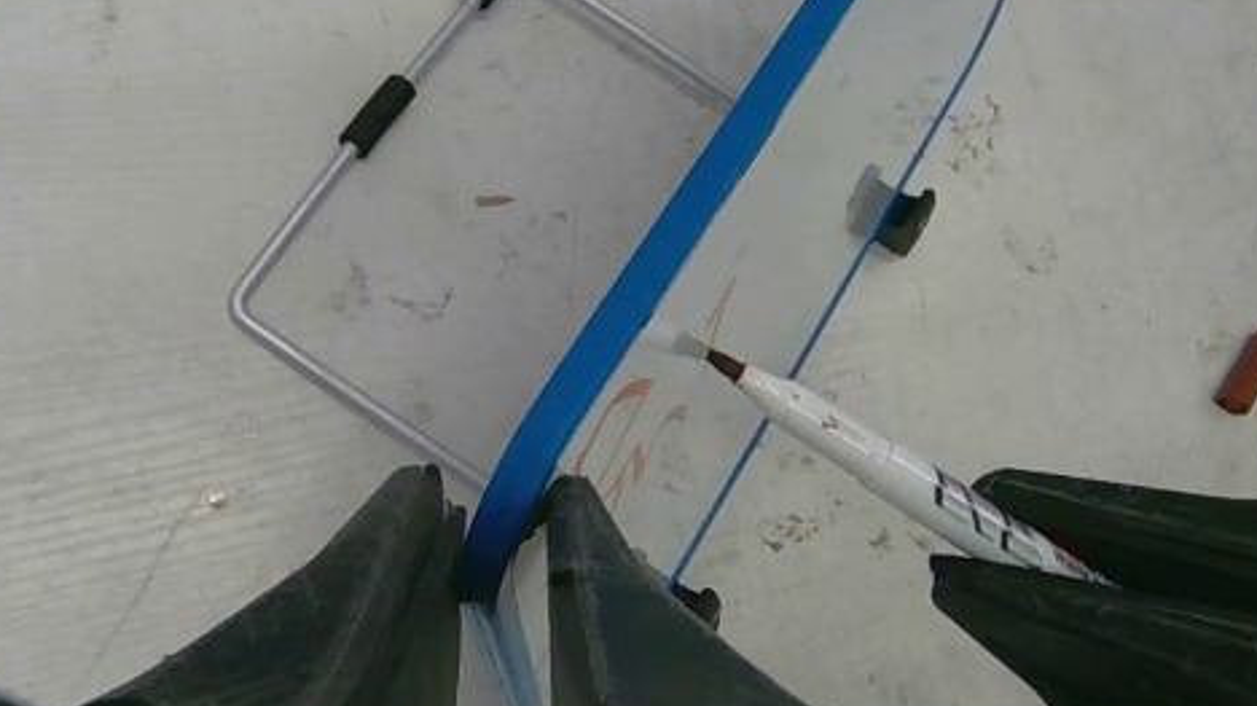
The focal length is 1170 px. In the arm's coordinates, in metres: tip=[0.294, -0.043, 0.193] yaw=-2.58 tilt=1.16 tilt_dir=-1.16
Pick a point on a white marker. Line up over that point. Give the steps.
White marker: pixel (887, 465)
Going straight down, the gripper lands at: (496, 498)
Offset right in the image ≈ 0.077 m
Offset up in the image ≈ 0.013 m
Image right, in the arm's axes = (cos(yaw), sin(yaw)) = (cos(-2.58), sin(-2.58)) = (-0.846, -0.533)
Image up, in the arm's axes = (-sin(yaw), cos(yaw)) = (0.533, -0.846)
Move = offset right * image right + offset up * image up = 0.077 * (-0.846, -0.533) + 0.013 * (0.533, -0.846) = (-0.058, -0.052) m
Goal = tip + move = (0.294, -0.043) + (-0.058, -0.052) = (0.236, -0.095) m
Length of the move = sqrt((-0.058)^2 + (-0.052)^2) = 0.078 m
Lined up to begin with (within 0.02 m)? 0.078 >= 0.02, so no
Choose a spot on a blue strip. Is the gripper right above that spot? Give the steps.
Blue strip: pixel (624, 310)
Going straight down, the gripper lands at: (496, 498)
Offset right in the image ≈ 0.008 m
Offset up in the image ≈ 0.020 m
Image right, in the arm's axes = (cos(yaw), sin(yaw)) = (cos(-2.58), sin(-2.58)) = (-0.846, -0.533)
Image up, in the arm's axes = (-sin(yaw), cos(yaw)) = (0.533, -0.846)
Move = offset right * image right + offset up * image up = 0.008 * (-0.846, -0.533) + 0.020 * (0.533, -0.846) = (0.004, -0.021) m
Goal = tip + move = (0.294, -0.043) + (0.004, -0.021) = (0.298, -0.064) m
Length of the move = sqrt(0.004^2 + (-0.021)^2) = 0.021 m
Lined up (within 0.02 m)? 0.021 >= 0.02, so no
